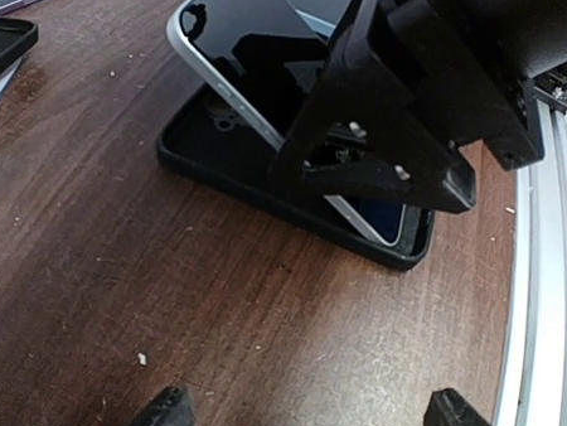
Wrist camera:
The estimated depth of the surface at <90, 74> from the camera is 24.5 cm.
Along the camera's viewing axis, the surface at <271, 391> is 16.1 cm out.
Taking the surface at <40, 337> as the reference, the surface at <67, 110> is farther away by 7.2 cm.
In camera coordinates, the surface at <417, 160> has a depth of 11.8 cm.
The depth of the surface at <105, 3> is 29.7 cm.
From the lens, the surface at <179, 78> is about 25.7 cm away.
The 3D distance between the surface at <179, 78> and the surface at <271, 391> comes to 19.4 cm.
